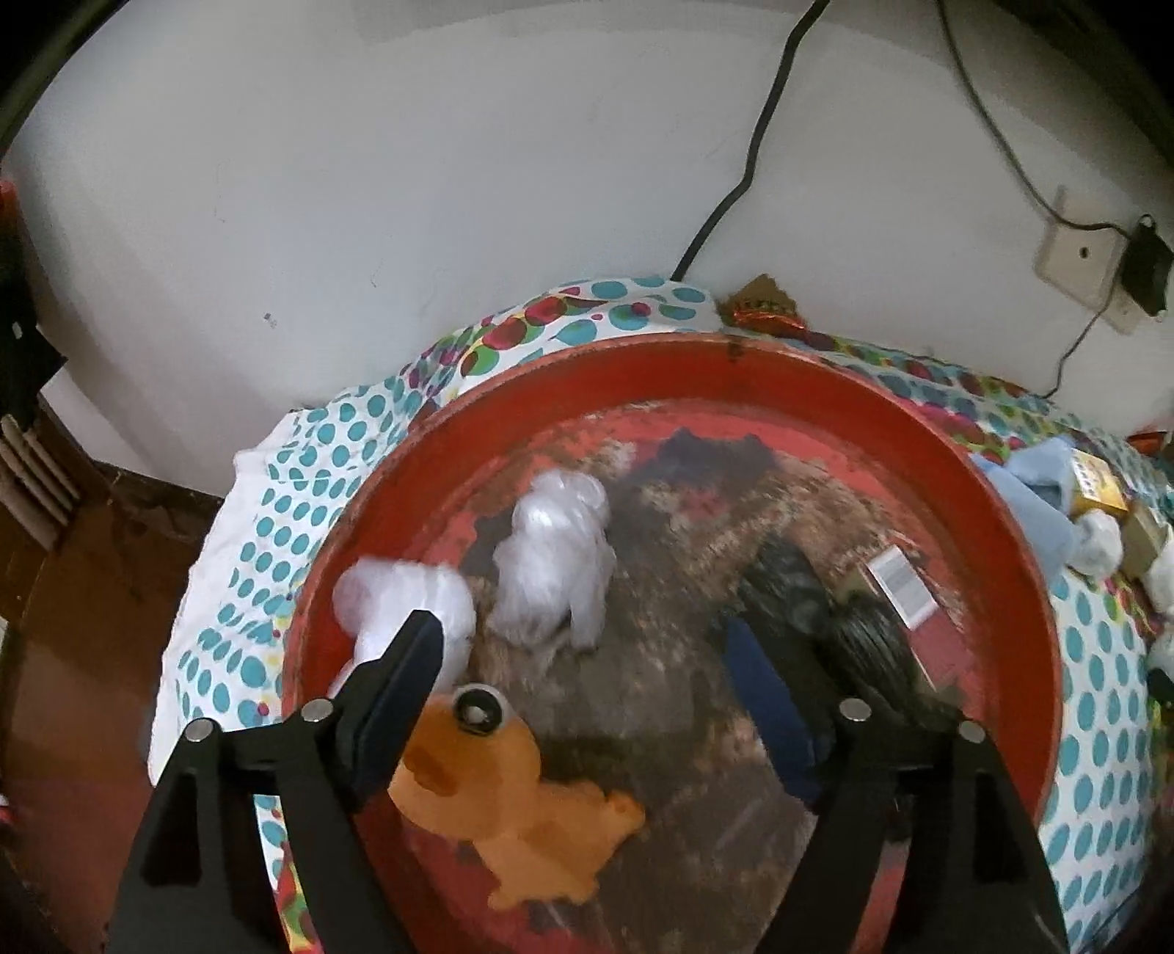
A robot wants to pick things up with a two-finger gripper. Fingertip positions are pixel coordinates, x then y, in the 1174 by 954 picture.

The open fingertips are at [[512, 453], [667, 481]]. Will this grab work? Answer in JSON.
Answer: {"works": false, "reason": "misses"}

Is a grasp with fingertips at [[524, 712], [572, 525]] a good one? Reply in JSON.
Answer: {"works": false, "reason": "finger_hits_object"}

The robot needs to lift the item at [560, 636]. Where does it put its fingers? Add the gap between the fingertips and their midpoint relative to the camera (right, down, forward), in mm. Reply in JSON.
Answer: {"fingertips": [[486, 563], [640, 594]], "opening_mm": 64, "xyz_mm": [-10, 32, 177]}

